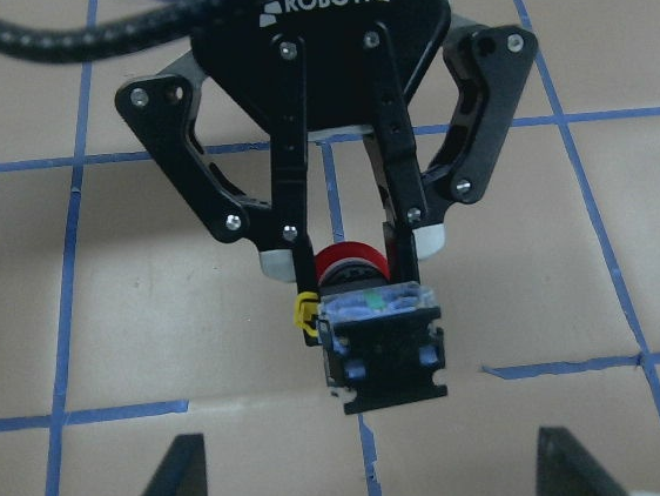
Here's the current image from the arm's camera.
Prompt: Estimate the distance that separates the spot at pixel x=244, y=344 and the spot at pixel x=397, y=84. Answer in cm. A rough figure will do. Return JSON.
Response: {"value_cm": 32}

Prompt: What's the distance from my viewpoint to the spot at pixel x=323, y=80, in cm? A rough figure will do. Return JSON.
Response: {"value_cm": 17}

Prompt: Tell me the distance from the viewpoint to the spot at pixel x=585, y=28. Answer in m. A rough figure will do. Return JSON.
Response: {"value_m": 0.59}

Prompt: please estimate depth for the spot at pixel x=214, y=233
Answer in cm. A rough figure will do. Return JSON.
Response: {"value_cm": 18}

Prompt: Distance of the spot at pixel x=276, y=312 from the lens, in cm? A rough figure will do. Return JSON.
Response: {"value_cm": 46}

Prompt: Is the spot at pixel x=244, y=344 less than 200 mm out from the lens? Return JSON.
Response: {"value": false}

